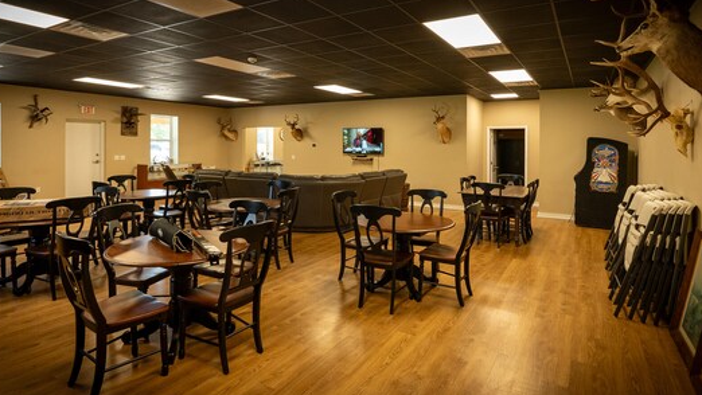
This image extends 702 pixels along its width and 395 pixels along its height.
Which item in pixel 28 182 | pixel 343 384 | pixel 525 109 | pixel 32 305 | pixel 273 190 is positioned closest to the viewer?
pixel 343 384

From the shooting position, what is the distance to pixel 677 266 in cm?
344

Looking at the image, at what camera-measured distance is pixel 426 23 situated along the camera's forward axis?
4.32 metres

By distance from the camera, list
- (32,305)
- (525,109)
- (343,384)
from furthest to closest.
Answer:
(525,109) → (32,305) → (343,384)

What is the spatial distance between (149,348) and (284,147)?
978 cm

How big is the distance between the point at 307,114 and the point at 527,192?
7123 mm

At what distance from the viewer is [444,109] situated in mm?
10004

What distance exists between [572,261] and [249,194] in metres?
5.11

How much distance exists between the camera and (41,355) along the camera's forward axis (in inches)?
113

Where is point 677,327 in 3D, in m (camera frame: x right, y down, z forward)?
(2.47, 0.98, 3.28)

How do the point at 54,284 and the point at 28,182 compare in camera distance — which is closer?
the point at 54,284

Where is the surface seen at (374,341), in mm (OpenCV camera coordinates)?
(173, 1068, 3186)

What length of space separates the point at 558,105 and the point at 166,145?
9972mm

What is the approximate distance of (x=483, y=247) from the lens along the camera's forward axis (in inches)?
243

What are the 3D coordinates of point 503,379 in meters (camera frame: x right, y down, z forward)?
(0.95, 1.13, 2.69)

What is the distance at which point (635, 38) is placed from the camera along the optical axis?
115 inches

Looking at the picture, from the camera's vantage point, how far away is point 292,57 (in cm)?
593

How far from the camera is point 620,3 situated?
367cm

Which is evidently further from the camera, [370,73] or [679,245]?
[370,73]

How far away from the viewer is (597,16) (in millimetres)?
4024

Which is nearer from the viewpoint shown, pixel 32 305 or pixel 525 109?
pixel 32 305

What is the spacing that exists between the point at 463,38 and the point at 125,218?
4589 millimetres

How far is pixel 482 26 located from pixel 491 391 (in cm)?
355
